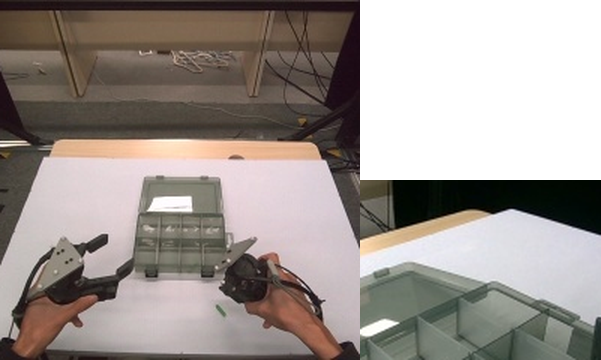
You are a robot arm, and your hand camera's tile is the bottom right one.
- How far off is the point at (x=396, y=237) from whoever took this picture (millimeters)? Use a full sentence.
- The z-distance from the camera to the point at (x=396, y=237) is 624 millimetres.
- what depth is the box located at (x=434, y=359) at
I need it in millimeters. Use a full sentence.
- The distance from the camera to the box located at (x=434, y=359) is 301 millimetres.
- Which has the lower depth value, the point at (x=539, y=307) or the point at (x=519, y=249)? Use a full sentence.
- Out of the point at (x=539, y=307) and the point at (x=519, y=249), closest to the camera is the point at (x=539, y=307).
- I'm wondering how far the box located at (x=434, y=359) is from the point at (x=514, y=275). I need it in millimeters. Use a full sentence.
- The distance separating the point at (x=514, y=275) and the box located at (x=434, y=359) is roughly 206 millimetres.
